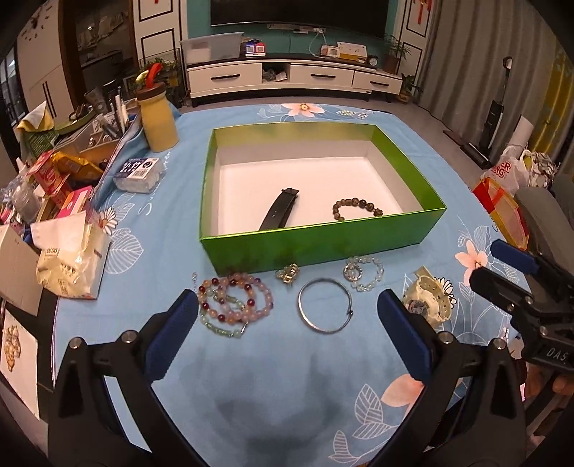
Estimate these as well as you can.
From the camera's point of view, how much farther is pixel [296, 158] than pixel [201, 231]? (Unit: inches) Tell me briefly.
The extra depth of pixel [296, 158] over pixel [201, 231] is 7.3 inches.
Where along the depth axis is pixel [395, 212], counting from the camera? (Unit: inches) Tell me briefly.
The camera sees pixel [395, 212] at a depth of 12.0 inches.
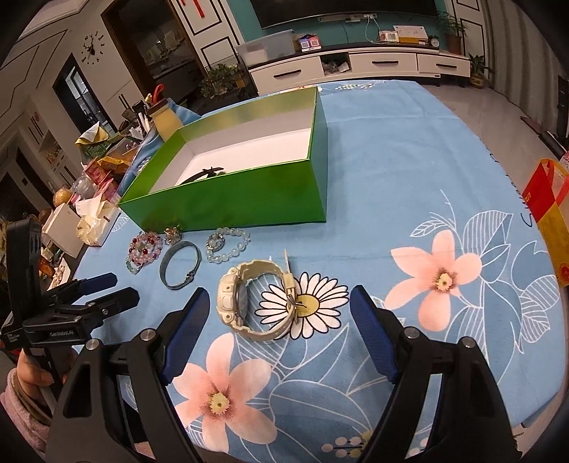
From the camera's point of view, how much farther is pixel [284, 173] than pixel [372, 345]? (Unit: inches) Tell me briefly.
The extra depth of pixel [284, 173] over pixel [372, 345] is 3.5 inches.
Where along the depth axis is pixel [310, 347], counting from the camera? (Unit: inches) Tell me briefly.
The camera sees pixel [310, 347] at a depth of 5.8 inches.
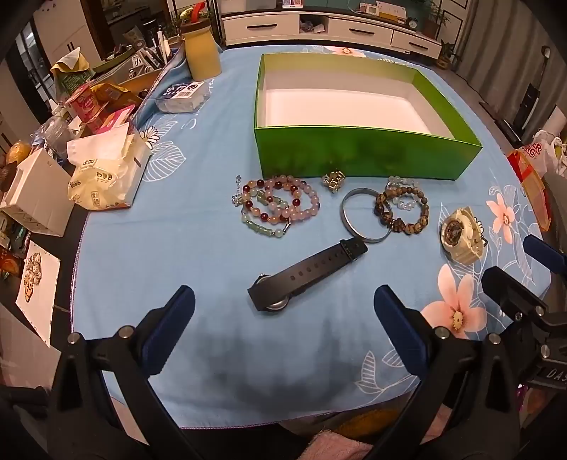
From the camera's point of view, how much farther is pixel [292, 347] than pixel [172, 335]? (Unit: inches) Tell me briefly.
The extra depth of pixel [292, 347] over pixel [172, 335] is 3.4 inches.
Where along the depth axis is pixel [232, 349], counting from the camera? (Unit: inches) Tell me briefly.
The camera sees pixel [232, 349] at a depth of 6.4 inches.
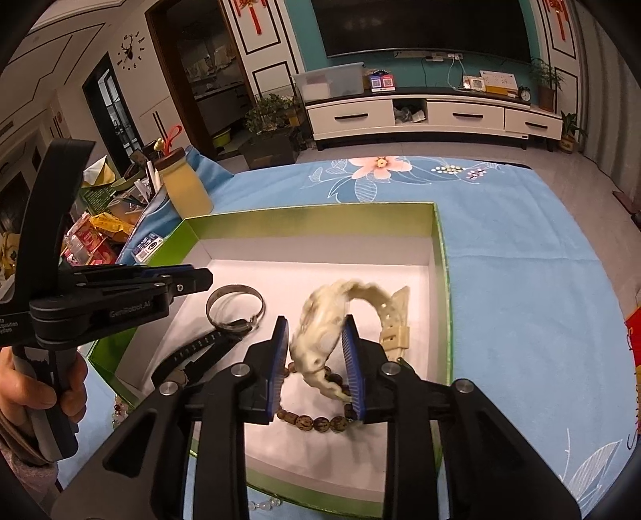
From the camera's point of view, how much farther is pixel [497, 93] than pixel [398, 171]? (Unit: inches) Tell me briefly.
The extra depth of pixel [497, 93] over pixel [398, 171] is 30.7 inches.
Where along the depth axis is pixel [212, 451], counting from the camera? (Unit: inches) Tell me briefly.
The camera sees pixel [212, 451] at a depth of 1.7 inches.
